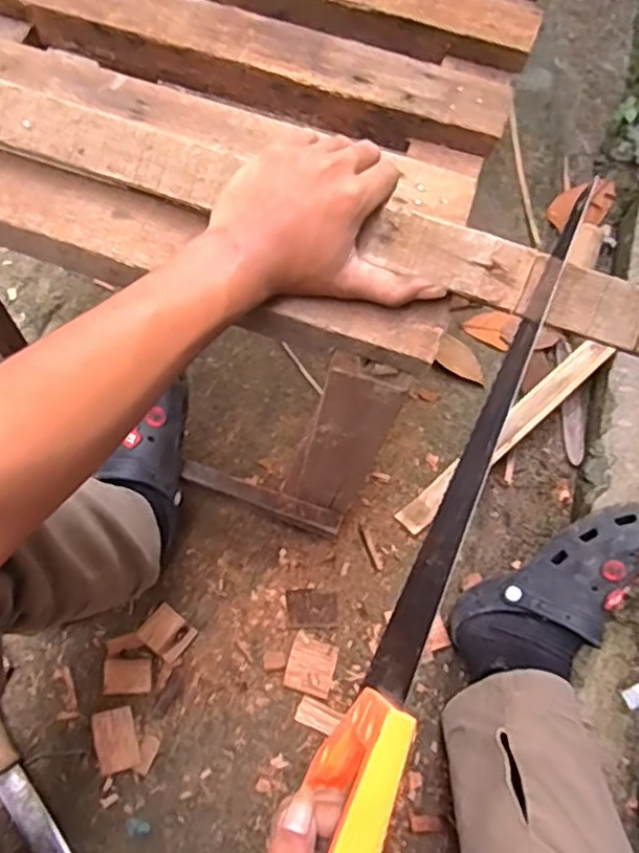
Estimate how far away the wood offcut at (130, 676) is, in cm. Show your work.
Edges: (102, 676), (152, 676)
True span ~ 5.5 cm
Span in the image = 152 - 102 = 50 px
Focal length ~ 670 px
Distance from the camera = focal length * true span / span in the image = 670 * 5.5 / 50 = 73.7 cm
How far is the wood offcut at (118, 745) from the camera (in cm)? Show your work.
Edges: (108, 709), (122, 772)
True span ~ 7.0 cm
Span in the image = sqrt((122 - 108)**2 + (772 - 709)**2) = 65 px
Distance from the camera = focal length * true span / span in the image = 670 * 7.0 / 65 = 72.2 cm
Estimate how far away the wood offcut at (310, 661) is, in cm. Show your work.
Edges: (320, 641), (304, 694)
True span ~ 6.3 cm
Span in the image = sqrt((320 - 304)**2 + (694 - 641)**2) = 55 px
Distance from the camera = focal length * true span / span in the image = 670 * 6.3 / 55 = 76.7 cm
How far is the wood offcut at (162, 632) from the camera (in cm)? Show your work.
Edges: (148, 618), (185, 650)
True span ~ 5.6 cm
Span in the image = sqrt((185 - 148)**2 + (650 - 618)**2) = 49 px
Distance from the camera = focal length * true span / span in the image = 670 * 5.6 / 49 = 76.6 cm
